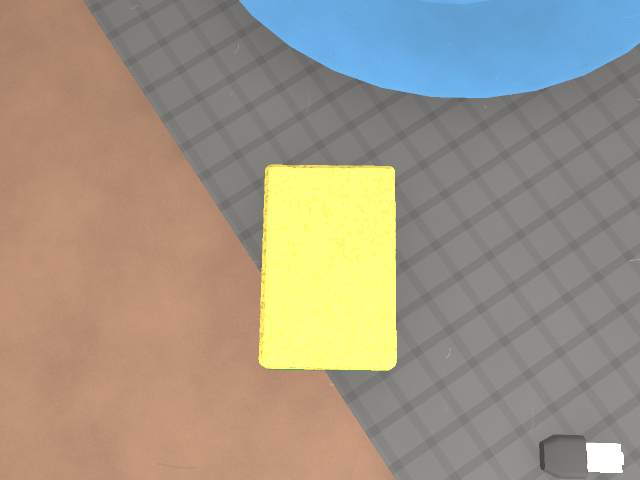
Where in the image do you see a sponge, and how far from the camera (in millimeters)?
(328,268), 313 millimeters

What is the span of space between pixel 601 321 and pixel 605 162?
75 mm

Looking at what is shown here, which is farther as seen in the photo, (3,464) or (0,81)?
(0,81)

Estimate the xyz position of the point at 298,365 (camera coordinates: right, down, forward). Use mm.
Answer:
(-9, 51, 305)

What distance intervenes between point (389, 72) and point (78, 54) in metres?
0.154

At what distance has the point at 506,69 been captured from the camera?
34.2 centimetres

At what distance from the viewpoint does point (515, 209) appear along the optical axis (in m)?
0.344

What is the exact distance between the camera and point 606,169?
1.142ft

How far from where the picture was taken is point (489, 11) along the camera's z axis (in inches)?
14.19

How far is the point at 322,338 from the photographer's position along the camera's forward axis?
1.004ft

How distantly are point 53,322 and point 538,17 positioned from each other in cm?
26.8

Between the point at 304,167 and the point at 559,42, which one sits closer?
the point at 304,167

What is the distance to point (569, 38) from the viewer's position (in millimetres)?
347

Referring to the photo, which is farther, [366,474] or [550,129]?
[550,129]

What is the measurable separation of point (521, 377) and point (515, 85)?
5.14 inches

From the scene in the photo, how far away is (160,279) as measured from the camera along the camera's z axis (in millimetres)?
341

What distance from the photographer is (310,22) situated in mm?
349

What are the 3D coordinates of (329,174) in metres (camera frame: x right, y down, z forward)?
(0.004, -0.028, 0.322)
